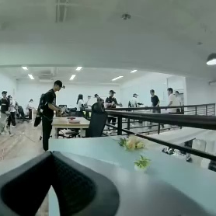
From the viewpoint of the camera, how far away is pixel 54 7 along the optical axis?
6.390ft

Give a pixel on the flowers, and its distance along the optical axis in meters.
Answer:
[132, 143], 0.958 meters

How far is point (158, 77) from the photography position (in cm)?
573.4

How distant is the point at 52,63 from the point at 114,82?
11.747 feet

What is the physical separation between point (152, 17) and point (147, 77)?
306.2 centimetres

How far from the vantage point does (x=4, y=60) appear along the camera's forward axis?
6.326ft

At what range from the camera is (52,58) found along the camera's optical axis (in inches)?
98.12

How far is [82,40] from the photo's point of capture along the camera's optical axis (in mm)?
2762

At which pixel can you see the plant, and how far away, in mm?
(142, 163), 596 mm

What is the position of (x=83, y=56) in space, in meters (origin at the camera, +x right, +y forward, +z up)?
(-0.557, 2.837, 1.331)

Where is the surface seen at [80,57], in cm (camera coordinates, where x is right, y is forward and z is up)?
(-63.4, 280.5, 130.5)

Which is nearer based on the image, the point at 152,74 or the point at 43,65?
the point at 43,65

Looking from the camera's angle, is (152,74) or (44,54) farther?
(152,74)

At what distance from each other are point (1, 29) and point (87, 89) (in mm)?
4121

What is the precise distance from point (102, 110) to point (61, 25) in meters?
2.537

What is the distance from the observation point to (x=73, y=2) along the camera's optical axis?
2021mm

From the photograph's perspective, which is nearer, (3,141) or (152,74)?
(3,141)

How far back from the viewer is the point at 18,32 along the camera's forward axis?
201.4 centimetres

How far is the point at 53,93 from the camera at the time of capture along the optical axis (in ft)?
7.335
